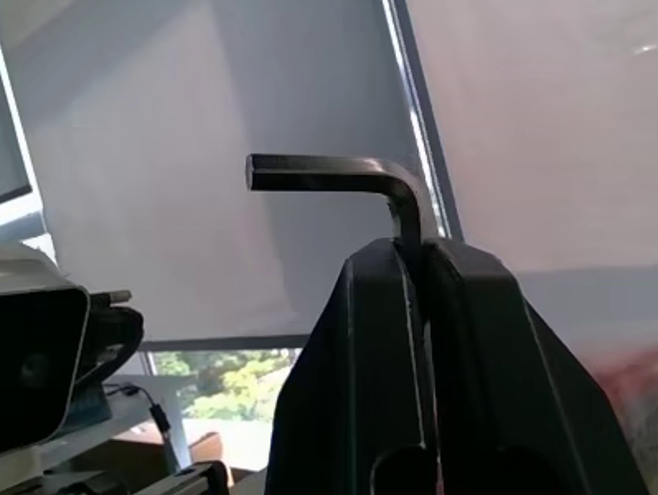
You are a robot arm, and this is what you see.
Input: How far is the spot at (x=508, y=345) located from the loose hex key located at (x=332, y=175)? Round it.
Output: About 4 centimeters
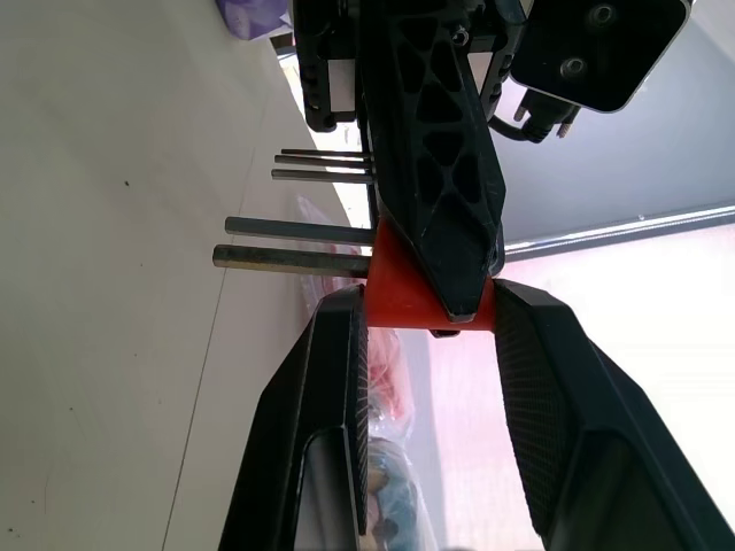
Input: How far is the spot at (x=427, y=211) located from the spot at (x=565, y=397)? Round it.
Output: About 4 centimeters
